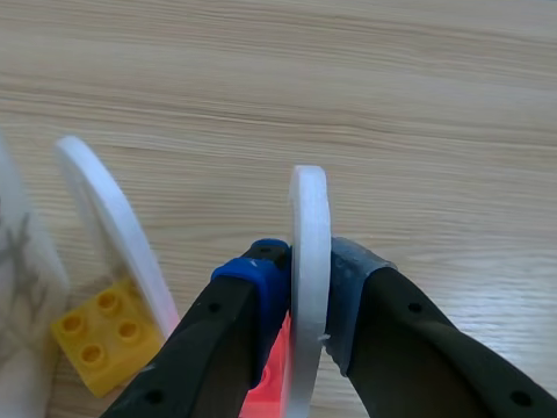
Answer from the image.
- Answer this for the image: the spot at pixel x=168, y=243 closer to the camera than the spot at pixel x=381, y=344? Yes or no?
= No.
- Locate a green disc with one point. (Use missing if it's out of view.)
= missing
